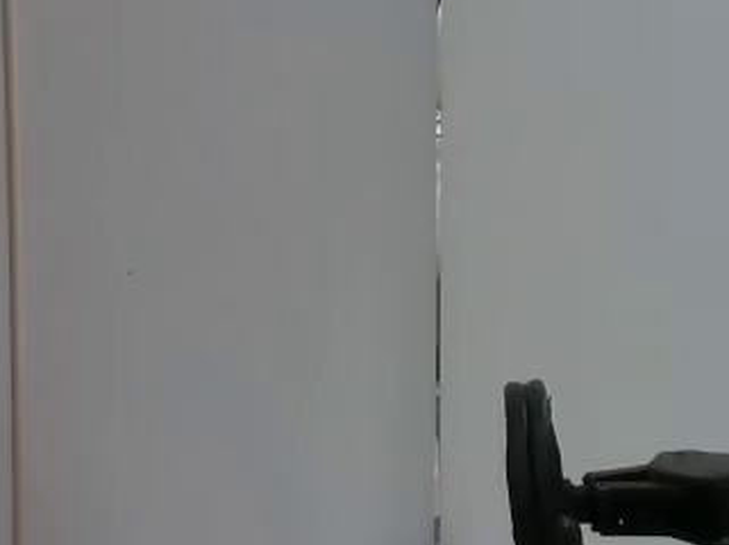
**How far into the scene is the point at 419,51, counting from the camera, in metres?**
~0.932 metres.

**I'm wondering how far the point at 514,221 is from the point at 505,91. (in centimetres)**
~8.7 centimetres.

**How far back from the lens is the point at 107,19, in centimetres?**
~65.9 centimetres.

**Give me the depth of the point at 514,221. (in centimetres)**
~93.9 centimetres.

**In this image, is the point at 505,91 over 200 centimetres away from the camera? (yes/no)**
No.

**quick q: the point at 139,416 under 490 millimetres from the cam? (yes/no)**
No.

